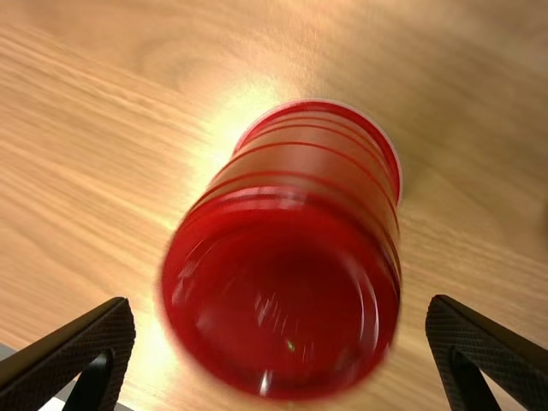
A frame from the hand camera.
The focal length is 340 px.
How much more depth does the spot at (126, 251) have than the spot at (258, 88)?
5.1 centimeters more distance.
Depth check: is the spot at (347, 100) in front of the spot at (389, 366) from the camera's point of view? (yes/no)
Yes
Quick one: depth of the spot at (531, 303)?
The camera is 18.6 centimeters from the spot at (531, 303).
Is the spot at (425, 67) out past 30 centimeters from the camera? (yes/no)
No
depth from camera for the spot at (103, 44)
I'd estimate 18.0 centimeters.
